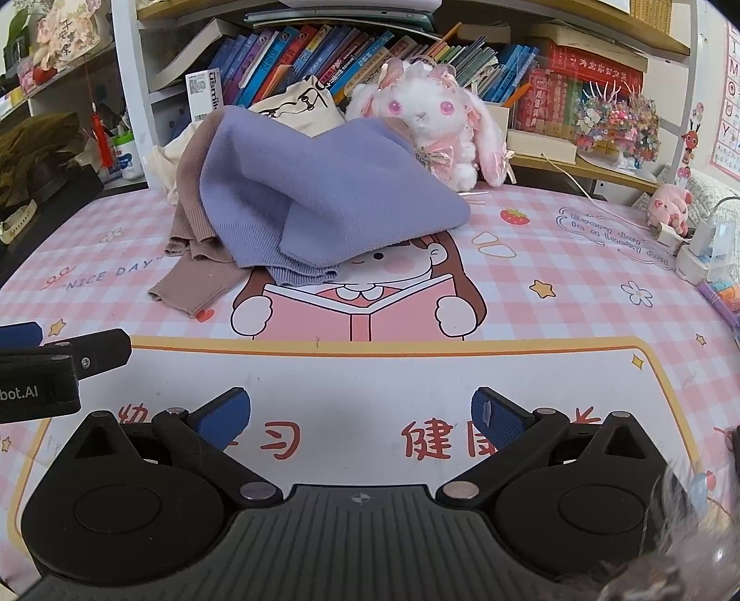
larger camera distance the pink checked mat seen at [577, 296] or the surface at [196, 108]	surface at [196, 108]
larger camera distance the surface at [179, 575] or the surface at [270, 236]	surface at [270, 236]
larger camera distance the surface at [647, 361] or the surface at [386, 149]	surface at [386, 149]
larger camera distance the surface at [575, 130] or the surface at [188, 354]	surface at [575, 130]
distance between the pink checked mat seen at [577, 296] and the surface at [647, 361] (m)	0.092
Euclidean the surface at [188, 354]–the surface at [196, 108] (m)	0.415
